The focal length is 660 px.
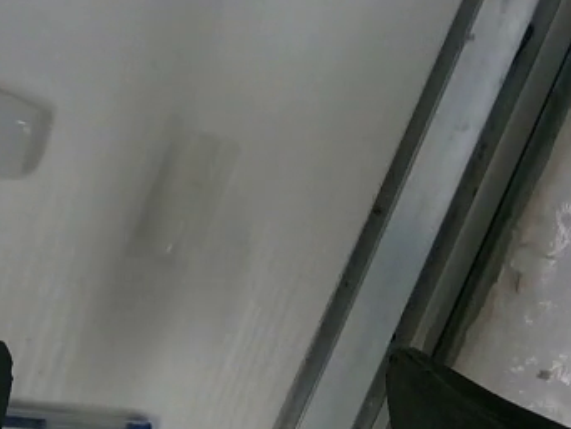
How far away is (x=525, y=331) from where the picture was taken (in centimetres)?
24.2

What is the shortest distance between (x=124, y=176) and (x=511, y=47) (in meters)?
0.15

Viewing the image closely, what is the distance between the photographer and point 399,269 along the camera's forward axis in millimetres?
232

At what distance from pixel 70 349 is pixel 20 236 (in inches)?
1.54

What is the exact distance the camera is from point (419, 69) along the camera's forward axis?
0.22 metres

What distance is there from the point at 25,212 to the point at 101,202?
0.075 feet

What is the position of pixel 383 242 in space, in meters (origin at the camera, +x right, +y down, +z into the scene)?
(0.033, 0.010, 0.228)

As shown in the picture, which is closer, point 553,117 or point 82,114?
point 82,114

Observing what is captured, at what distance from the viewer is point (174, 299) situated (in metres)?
0.21

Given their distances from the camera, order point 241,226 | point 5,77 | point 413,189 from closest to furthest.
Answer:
point 5,77
point 241,226
point 413,189

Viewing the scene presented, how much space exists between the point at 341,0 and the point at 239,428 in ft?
0.47

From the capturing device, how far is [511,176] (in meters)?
0.24

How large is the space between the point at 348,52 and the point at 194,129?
0.06 metres

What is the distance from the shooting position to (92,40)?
7.61 inches

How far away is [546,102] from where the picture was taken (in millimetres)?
243

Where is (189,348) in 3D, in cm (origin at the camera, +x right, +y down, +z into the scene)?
(-3.2, 4.4, 21.0)

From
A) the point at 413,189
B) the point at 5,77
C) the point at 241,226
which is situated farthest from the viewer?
the point at 413,189

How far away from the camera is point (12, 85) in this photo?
7.40 inches

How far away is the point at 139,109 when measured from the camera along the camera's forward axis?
0.20m

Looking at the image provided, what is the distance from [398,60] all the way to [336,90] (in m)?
0.02

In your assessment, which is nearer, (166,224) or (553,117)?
(166,224)

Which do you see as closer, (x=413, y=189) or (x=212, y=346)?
(x=212, y=346)

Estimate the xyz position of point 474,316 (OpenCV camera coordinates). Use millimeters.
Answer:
(67, 37, 239)
